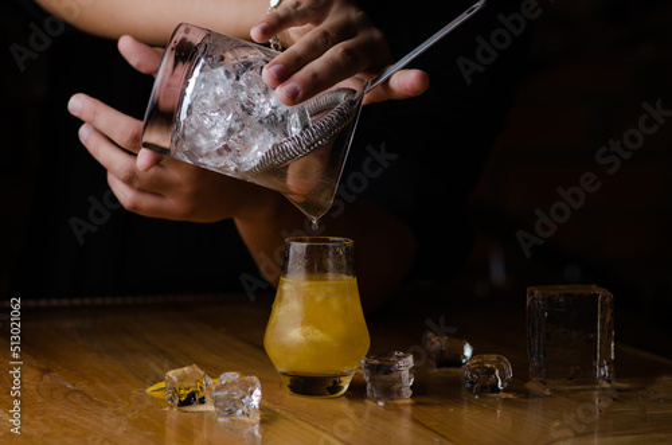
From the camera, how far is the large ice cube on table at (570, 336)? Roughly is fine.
762mm
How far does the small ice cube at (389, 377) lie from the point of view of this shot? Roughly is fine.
726mm
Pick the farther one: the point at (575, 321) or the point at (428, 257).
the point at (428, 257)
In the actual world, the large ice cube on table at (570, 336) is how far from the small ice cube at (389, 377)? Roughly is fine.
120mm
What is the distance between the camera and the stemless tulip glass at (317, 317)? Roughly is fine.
736mm
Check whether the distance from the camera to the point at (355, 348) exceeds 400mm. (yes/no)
yes
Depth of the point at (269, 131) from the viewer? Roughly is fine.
702mm
